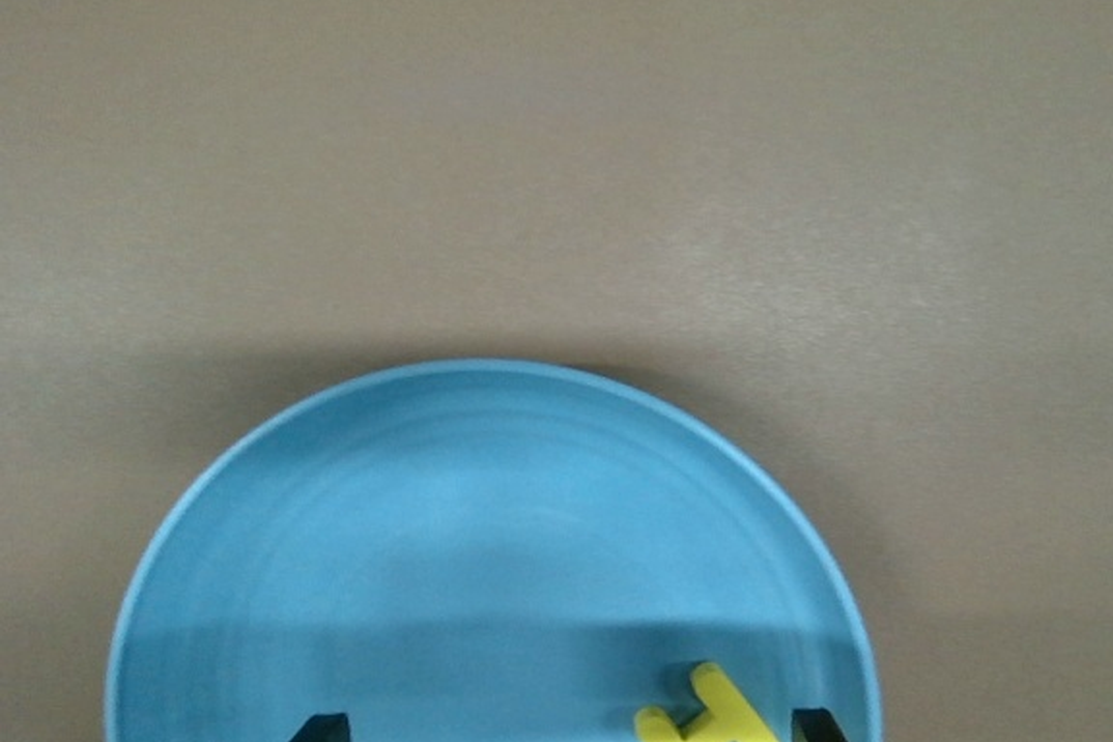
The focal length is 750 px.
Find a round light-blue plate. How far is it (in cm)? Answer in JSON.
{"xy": [290, 563], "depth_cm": 20.3}
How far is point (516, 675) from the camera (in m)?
0.208
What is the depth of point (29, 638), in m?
0.214
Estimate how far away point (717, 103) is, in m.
0.195
